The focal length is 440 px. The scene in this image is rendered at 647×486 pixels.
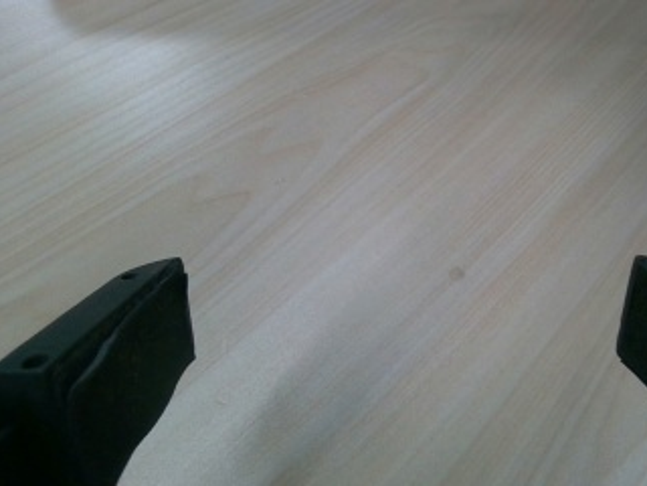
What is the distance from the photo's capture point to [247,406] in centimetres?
15.0

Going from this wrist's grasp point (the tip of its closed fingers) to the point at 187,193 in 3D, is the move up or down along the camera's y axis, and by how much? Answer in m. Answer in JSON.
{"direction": "up", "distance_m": 0.027}

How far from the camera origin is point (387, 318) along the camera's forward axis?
163mm

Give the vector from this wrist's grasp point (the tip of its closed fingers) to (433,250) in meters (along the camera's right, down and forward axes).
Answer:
(0.025, -0.004, 0.064)

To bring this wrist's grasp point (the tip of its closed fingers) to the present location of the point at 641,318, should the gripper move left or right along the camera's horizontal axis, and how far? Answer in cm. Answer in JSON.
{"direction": "right", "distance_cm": 4.3}

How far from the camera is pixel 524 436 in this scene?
0.143 m

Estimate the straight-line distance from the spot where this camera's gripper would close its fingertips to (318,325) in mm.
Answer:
60

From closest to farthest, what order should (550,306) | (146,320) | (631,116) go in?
(146,320), (550,306), (631,116)

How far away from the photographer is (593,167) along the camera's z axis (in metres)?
0.194

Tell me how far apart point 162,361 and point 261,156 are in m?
0.129

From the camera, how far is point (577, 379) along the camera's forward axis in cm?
15.1

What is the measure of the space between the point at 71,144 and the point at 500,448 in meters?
0.212

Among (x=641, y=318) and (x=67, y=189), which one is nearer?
(x=641, y=318)

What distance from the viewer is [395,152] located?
0.198 m

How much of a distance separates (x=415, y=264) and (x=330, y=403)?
62mm

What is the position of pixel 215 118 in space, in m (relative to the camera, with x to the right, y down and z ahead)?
(-0.050, -0.058, 0.208)

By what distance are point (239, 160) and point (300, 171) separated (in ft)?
0.090

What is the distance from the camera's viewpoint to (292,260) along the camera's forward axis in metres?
0.174

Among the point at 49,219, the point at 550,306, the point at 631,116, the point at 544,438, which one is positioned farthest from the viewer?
the point at 631,116

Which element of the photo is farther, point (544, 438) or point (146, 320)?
point (544, 438)

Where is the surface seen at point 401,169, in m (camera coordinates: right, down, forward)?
(0.035, -0.033, 0.194)

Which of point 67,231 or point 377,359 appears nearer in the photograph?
point 377,359

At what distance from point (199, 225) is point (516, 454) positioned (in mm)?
144

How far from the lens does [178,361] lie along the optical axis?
0.295 ft

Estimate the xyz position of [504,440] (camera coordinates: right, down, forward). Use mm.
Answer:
(61, 67, 143)

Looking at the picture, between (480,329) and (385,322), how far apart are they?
3.6 centimetres

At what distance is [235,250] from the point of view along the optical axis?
17.7 cm
